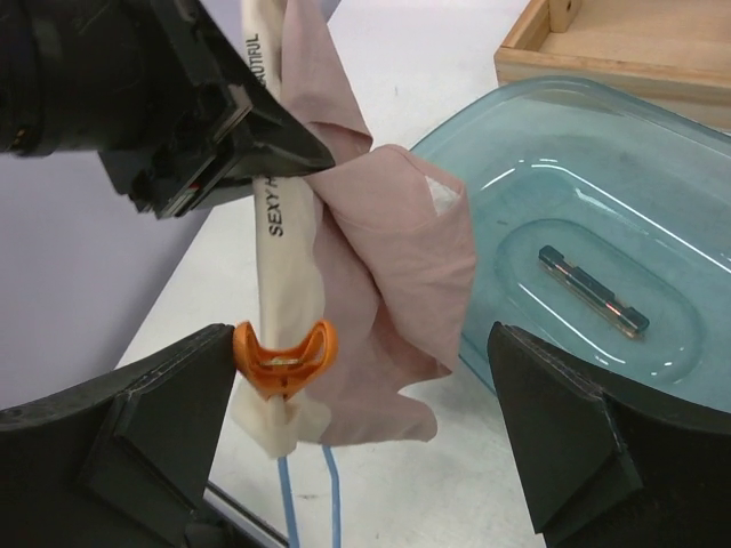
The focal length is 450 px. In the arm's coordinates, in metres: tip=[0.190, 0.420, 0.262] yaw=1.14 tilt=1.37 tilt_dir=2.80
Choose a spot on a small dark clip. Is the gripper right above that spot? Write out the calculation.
Small dark clip: pixel (594, 291)
Where the gripper would land: (482, 436)
Gap right in the image ≈ 0.106 m
Gap up in the image ≈ 0.108 m
Image right, in the arm's axes = (cos(yaw), sin(yaw)) = (cos(1.14), sin(1.14)) = (0.418, 0.909)
Image up, in the arm's axes = (-sin(yaw), cos(yaw)) = (-0.909, 0.418)
Move = gap right * image right + gap up * image up = 0.106 * (0.418, 0.909) + 0.108 * (-0.909, 0.418) = (-0.054, 0.141) m
Goal = tip + move = (0.190, 0.420) + (-0.054, 0.141) = (0.136, 0.561) m
Distance to move = sqrt((-0.054)^2 + 0.141^2) = 0.151 m
Lined up (within 0.02 m)? 0.151 >= 0.02, so no
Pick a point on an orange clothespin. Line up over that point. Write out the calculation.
Orange clothespin: pixel (286, 356)
Where the gripper would land: (482, 436)
Gap right in the image ≈ -0.029 m
Gap up in the image ≈ -0.004 m
Image right, in the arm's axes = (cos(yaw), sin(yaw)) = (cos(1.14), sin(1.14)) = (0.418, 0.909)
Image up, in the arm's axes = (-sin(yaw), cos(yaw)) = (-0.909, 0.418)
Move = gap right * image right + gap up * image up = -0.029 * (0.418, 0.909) + (-0.004) * (-0.909, 0.418) = (-0.008, -0.028) m
Goal = tip + move = (0.190, 0.420) + (-0.008, -0.028) = (0.182, 0.392) m
Distance to move = sqrt((-0.008)^2 + (-0.028)^2) = 0.029 m
Lined up before moving (within 0.02 m)? 0.029 >= 0.02, so no
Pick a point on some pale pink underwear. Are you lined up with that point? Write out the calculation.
Pale pink underwear: pixel (393, 257)
Where the gripper would land: (482, 436)
Gap right in the image ≈ -0.011 m
Gap up in the image ≈ 0.072 m
Image right, in the arm's axes = (cos(yaw), sin(yaw)) = (cos(1.14), sin(1.14)) = (0.418, 0.909)
Image up, in the arm's axes = (-sin(yaw), cos(yaw)) = (-0.909, 0.418)
Move = gap right * image right + gap up * image up = -0.011 * (0.418, 0.909) + 0.072 * (-0.909, 0.418) = (-0.070, 0.020) m
Goal = tip + move = (0.190, 0.420) + (-0.070, 0.020) = (0.120, 0.440) m
Distance to move = sqrt((-0.070)^2 + 0.020^2) = 0.073 m
Lined up (within 0.02 m)? 0.073 >= 0.02, so no
